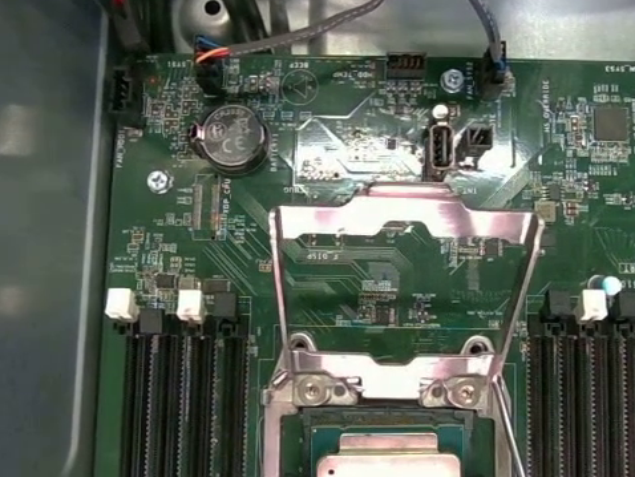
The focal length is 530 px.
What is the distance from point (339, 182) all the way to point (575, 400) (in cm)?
10.0

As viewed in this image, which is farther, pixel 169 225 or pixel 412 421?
pixel 169 225

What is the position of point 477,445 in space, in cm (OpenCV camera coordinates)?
(4.8, 6.2, 15.1)

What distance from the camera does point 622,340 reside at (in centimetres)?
14.9

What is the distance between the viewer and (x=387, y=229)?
0.550ft

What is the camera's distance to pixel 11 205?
0.134 m

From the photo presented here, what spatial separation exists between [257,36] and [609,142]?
127 millimetres

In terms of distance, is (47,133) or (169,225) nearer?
(47,133)

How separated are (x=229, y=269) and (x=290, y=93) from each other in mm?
61

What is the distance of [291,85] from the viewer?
0.178 m

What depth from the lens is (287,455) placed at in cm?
15.7

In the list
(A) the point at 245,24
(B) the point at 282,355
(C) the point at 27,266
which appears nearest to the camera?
(C) the point at 27,266

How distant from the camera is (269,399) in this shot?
160 millimetres

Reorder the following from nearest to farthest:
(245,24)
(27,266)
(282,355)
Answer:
(27,266), (282,355), (245,24)

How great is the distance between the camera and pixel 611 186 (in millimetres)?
164

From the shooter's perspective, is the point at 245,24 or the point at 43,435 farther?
the point at 245,24

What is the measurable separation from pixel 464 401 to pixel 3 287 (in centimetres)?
12.6

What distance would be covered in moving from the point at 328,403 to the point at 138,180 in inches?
3.71

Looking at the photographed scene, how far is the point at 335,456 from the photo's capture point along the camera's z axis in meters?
0.146

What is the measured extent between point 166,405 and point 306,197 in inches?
3.08

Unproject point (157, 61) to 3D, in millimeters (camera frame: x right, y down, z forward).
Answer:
(-53, -59, 183)

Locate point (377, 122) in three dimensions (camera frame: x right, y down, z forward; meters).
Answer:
(0.020, -0.038, 0.174)

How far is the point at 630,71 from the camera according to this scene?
0.557 feet
